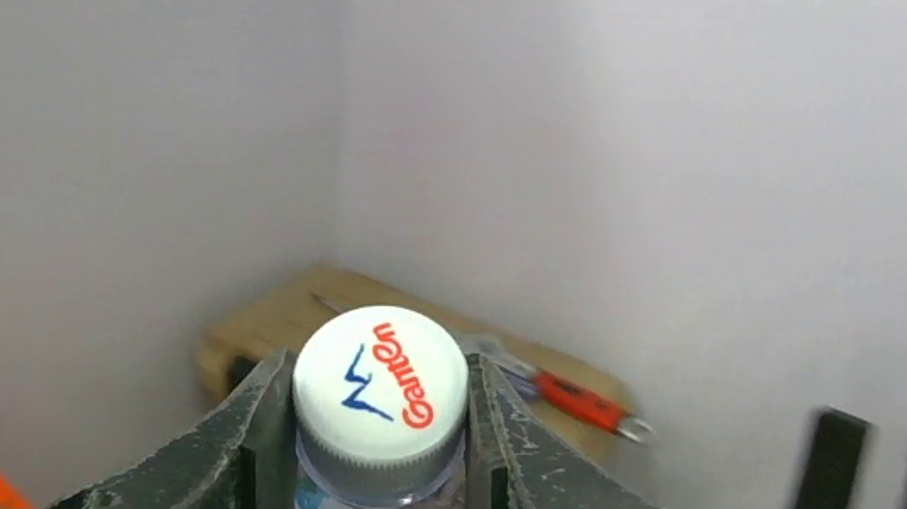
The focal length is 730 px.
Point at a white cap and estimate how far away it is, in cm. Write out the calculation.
Location: (379, 369)
Opposite edges: (296, 406), (466, 406)
Apparent size = 466 - 296 = 170 px
Actual size ≈ 2.7 cm
Distance = focal length * actual size / apparent size = 730 * 2.7 / 170 = 11.6 cm
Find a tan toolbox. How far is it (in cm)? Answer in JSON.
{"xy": [271, 327], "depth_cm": 81.3}
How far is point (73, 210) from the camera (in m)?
0.661
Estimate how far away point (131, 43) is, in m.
0.648
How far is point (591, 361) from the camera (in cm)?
84.2
